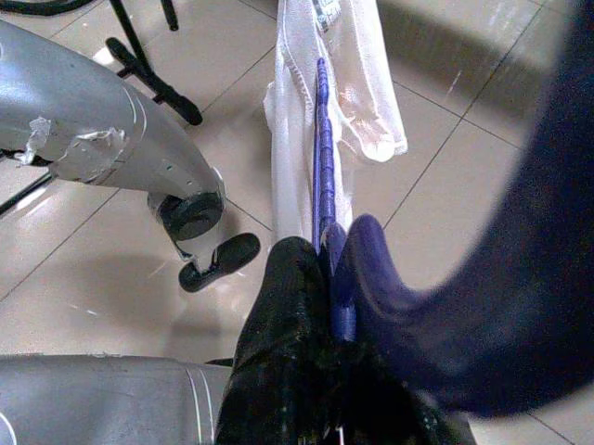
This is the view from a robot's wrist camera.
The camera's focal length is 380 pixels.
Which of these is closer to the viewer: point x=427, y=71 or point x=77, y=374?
point x=77, y=374
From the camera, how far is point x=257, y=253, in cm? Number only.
82.3
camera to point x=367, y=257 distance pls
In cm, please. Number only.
6.9
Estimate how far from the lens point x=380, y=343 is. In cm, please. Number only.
6.8
